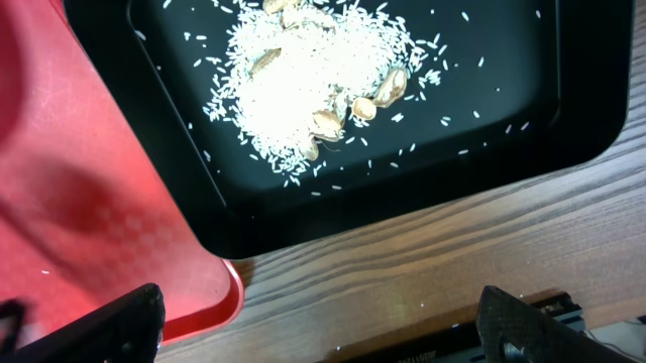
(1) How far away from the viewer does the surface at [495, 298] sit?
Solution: 8.6 centimeters
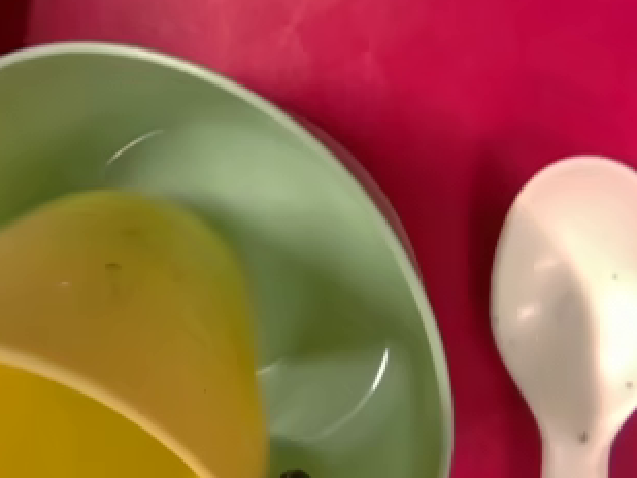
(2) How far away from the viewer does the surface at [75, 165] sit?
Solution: 14.4 centimeters
